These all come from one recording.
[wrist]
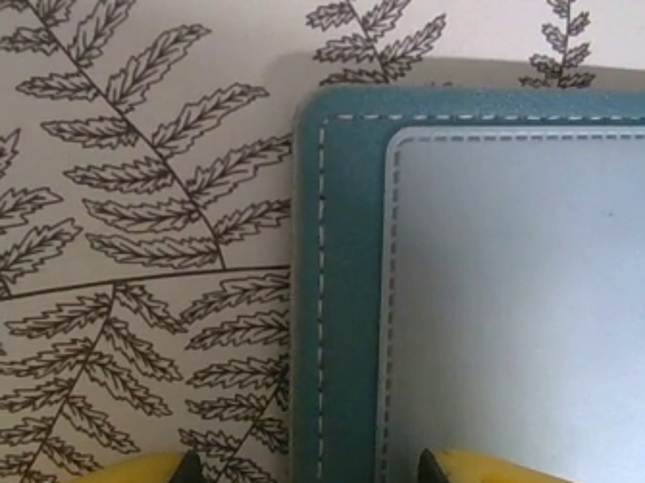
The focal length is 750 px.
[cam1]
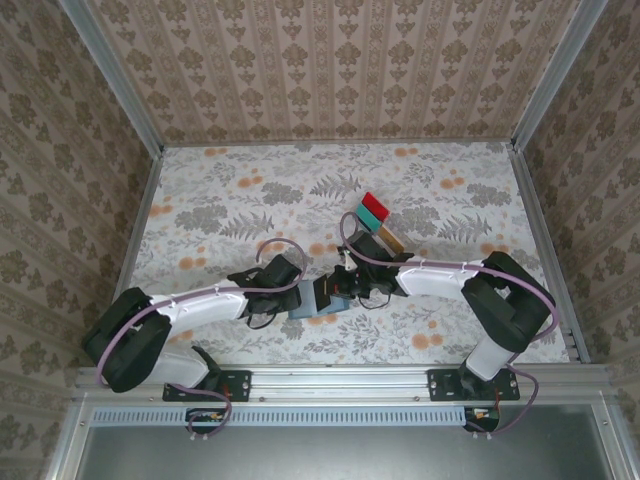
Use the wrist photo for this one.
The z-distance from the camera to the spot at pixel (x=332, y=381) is 3.7 inches.
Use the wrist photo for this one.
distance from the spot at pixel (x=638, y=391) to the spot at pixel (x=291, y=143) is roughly 2.3 inches
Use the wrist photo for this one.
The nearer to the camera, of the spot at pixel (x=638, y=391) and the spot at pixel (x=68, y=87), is the spot at pixel (x=68, y=87).
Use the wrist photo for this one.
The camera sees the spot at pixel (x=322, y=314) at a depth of 3.6 inches.
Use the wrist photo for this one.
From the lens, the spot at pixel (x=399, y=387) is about 3.8 inches away.
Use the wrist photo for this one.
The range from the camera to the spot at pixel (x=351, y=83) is 3.6 inches.
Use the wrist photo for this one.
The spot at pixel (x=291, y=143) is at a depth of 3.6 inches.
